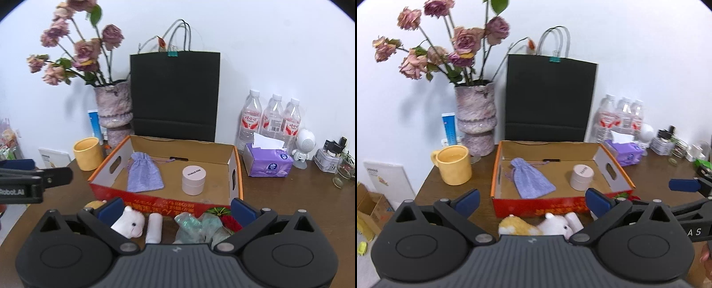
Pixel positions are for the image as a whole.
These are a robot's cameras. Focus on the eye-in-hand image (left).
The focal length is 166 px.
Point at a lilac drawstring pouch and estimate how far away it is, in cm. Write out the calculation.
Pixel: (144, 175)
Edge pixels: (127, 172), (159, 172)
Span in pixels = 159 − 127 = 32 px
Physical span ≈ 9.2 cm
Distance = focal length × physical span ÷ span in pixels = 166 × 9.2 ÷ 32 = 47.7 cm
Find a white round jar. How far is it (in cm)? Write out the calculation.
Pixel: (193, 177)
Edge pixels: (192, 195), (194, 165)
Span in pixels = √((194 − 192)² + (195 − 165)²) = 30 px
Physical span ≈ 7.2 cm
Distance = focal length × physical span ÷ span in pixels = 166 × 7.2 ÷ 30 = 39.8 cm
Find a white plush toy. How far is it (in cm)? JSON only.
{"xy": [131, 224], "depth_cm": 27.8}
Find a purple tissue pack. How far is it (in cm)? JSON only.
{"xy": [267, 163], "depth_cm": 41.1}
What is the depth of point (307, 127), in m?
0.461
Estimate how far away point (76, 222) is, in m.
0.072
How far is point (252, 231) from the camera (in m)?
0.065
